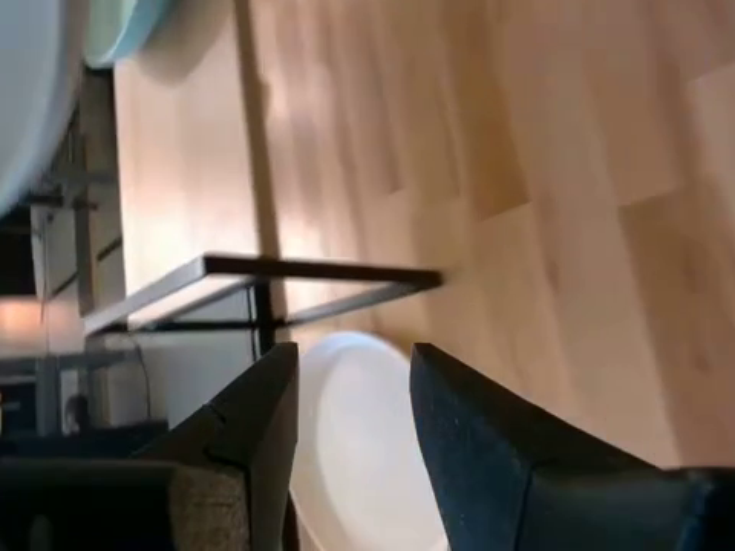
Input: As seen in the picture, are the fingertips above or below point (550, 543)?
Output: Above.
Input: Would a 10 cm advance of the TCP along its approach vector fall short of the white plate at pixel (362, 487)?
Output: Yes.
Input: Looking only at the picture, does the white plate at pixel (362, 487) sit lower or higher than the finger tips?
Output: Lower.
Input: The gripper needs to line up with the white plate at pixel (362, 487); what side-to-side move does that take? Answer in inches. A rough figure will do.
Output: Right 1 in.
